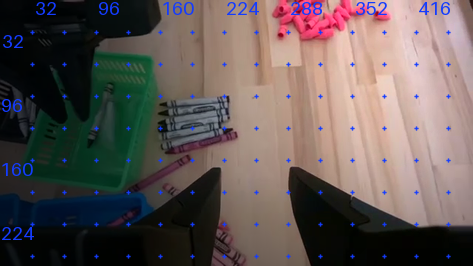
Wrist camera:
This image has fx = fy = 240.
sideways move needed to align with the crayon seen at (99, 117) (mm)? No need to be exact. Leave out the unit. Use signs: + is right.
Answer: -184
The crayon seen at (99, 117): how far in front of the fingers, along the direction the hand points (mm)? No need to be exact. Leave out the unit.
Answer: 198
